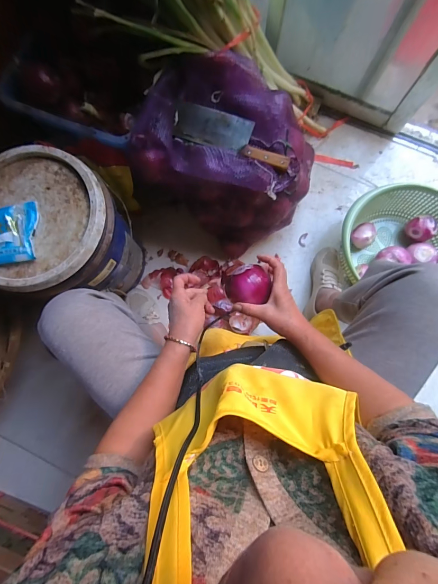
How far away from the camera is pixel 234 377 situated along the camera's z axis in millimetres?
358

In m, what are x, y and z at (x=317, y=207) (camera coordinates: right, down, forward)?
(0.322, -0.278, 0.994)

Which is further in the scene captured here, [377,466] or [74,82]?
[74,82]

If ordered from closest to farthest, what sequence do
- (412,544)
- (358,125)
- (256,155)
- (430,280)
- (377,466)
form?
(412,544) → (377,466) → (430,280) → (256,155) → (358,125)

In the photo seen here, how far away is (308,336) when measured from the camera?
473 millimetres

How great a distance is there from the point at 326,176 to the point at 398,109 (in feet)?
0.875

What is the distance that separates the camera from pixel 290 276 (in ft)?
3.136

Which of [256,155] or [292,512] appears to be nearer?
[292,512]

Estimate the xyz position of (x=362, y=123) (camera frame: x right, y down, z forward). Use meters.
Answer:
(0.479, -0.564, 1.015)

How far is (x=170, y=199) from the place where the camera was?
3.245ft

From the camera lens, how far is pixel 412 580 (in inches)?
2.97

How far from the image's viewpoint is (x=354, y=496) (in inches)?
8.31

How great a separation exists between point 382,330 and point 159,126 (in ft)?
1.976

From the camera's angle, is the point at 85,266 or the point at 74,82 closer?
the point at 85,266

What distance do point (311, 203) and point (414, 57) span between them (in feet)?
1.401

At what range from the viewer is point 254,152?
2.273ft

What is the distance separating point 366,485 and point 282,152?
679mm

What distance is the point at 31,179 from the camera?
632mm

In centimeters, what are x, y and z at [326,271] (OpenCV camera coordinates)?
(31.4, -6.1, 88.9)

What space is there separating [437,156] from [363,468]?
113.0 centimetres

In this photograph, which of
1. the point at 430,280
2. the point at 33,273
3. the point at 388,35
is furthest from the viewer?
the point at 388,35

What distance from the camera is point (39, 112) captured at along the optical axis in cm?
68.4

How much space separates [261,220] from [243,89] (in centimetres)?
30.0
